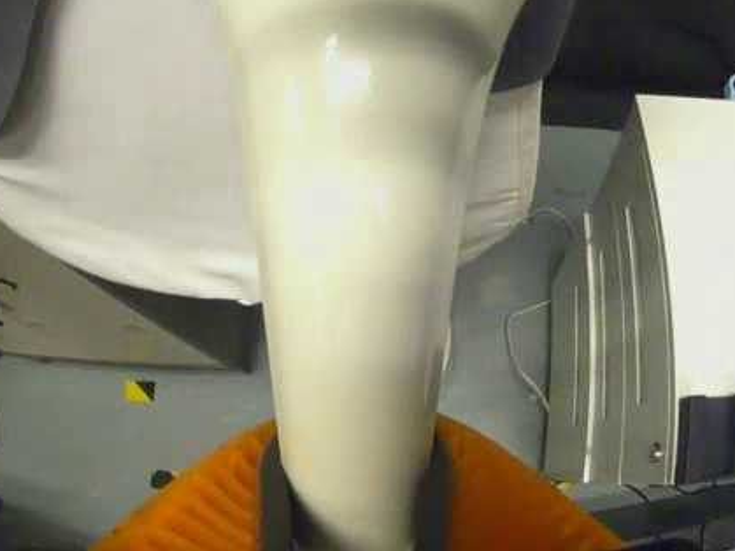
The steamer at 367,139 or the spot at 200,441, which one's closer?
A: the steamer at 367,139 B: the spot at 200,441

A

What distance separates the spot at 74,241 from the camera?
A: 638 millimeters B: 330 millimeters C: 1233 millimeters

B

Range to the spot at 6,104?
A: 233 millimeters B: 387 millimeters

A

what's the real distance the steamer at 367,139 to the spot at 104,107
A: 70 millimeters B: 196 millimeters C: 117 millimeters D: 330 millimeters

B

